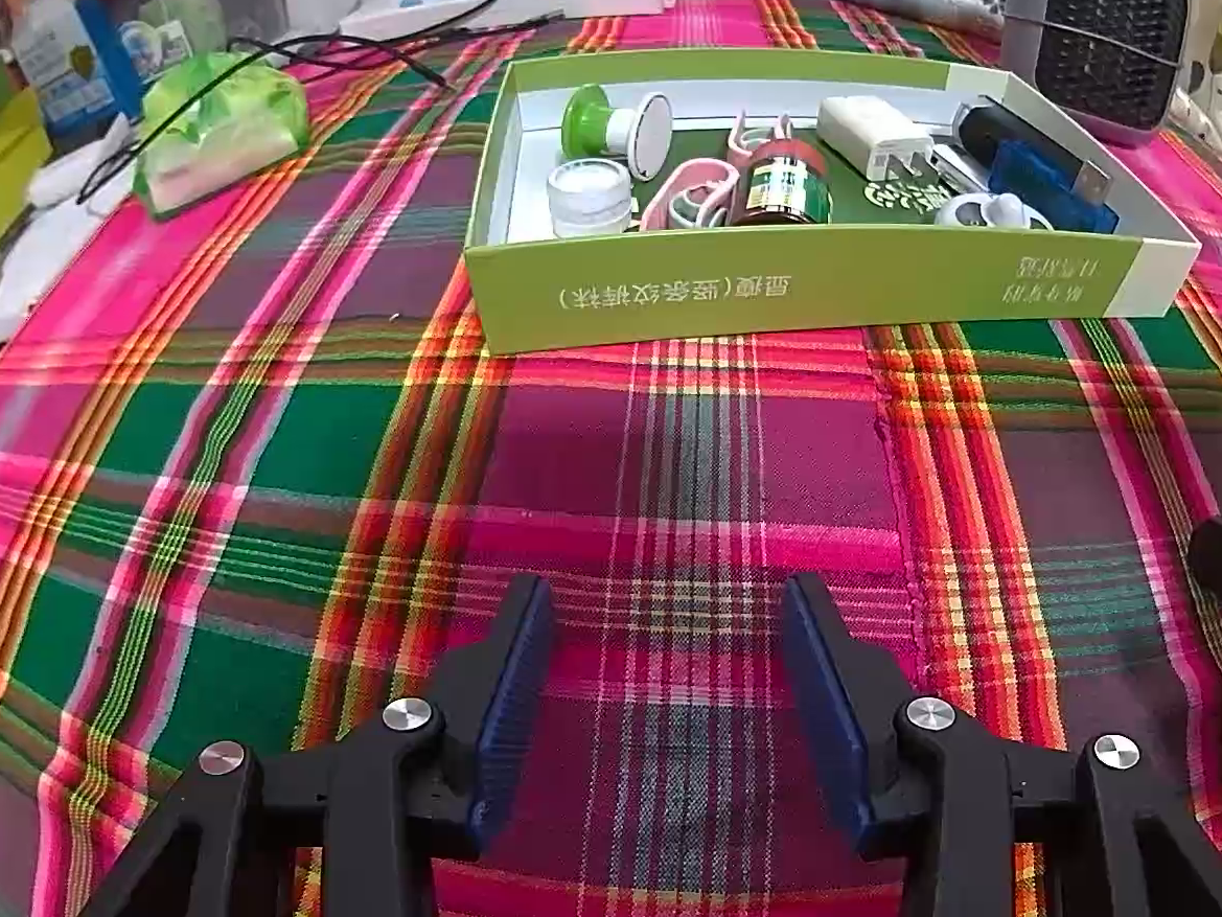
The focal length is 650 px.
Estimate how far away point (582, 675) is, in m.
0.12
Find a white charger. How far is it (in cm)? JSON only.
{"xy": [877, 134], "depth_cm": 21.8}
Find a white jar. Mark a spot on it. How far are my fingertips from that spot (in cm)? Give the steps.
Where the fingertips would meet: at (662, 593), depth ~ 13.1 cm
White jar: at (588, 193), depth ~ 19.0 cm
Forward = object depth - fingertip depth = 19.0 - 13.1 = 5.9 cm
Right of the fingertips ~ -2.3 cm
Down from the fingertips ~ -10.7 cm
Distance = sqrt(forward**2 + right**2 + down**2) = sqrt(5.9**2 + (-2.3)**2 + (-10.7)**2) = 12.4 cm
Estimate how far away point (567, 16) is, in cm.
39.5
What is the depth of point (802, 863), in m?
0.09
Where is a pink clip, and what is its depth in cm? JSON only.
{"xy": [693, 190], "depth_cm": 19.4}
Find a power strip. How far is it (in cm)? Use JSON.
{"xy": [510, 3], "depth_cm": 38.7}
